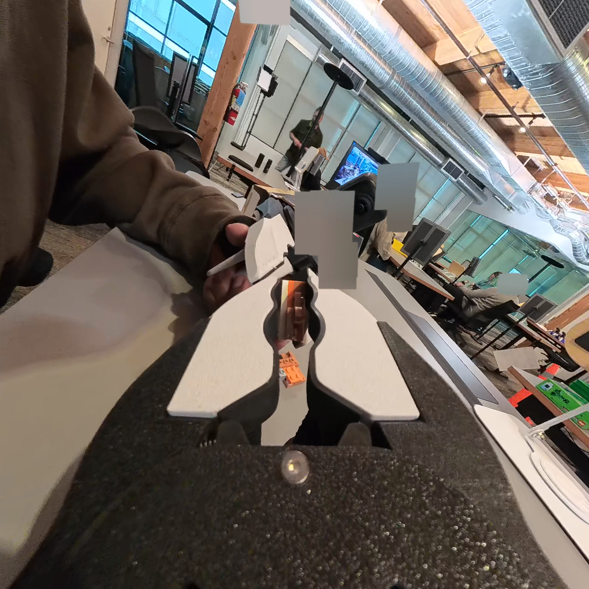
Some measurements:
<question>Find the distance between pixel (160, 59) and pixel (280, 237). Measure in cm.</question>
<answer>approx. 513 cm</answer>
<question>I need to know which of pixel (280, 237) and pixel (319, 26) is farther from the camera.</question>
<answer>pixel (319, 26)</answer>
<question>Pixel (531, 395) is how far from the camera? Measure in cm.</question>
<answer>approx. 135 cm</answer>
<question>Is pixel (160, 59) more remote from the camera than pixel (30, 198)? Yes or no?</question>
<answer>yes</answer>
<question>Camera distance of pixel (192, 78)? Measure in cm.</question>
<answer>approx. 209 cm</answer>
